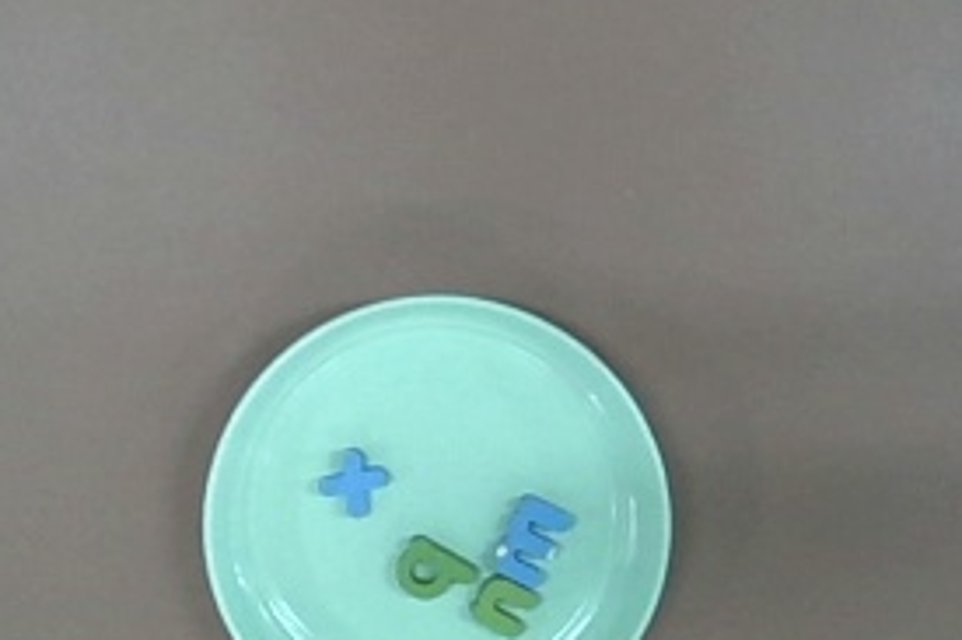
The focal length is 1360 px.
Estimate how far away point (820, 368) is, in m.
0.606
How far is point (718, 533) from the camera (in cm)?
60.9
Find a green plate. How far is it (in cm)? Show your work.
Pixel: (281, 627)
Edges: (212, 582), (664, 469)
Apparent size = √((664 - 212)² + (582 - 469)²) = 466 px
True size ≈ 20.0 cm
Depth = focal length × true size / apparent size = 1360 × 20.0 / 466 = 58.4 cm
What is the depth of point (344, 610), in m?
0.604
